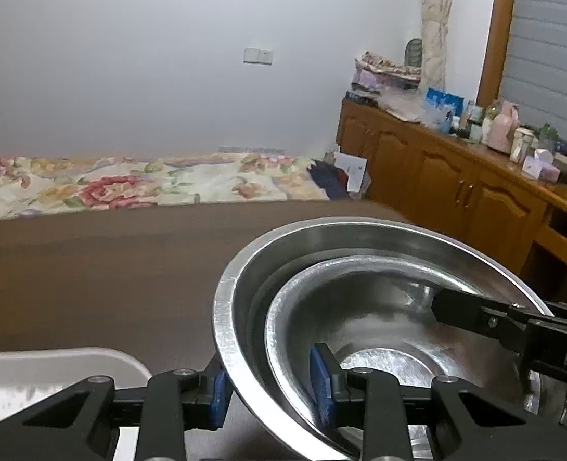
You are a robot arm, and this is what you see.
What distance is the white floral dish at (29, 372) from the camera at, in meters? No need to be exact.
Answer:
Around 0.18 meters
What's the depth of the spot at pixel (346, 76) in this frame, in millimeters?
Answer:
Around 2203 millimeters
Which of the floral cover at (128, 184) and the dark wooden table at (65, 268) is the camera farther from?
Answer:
The floral cover
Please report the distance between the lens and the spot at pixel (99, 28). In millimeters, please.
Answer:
Around 1625 millimeters
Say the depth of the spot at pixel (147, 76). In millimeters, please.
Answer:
Around 1834 millimeters
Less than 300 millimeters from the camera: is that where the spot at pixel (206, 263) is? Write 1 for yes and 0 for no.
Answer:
0
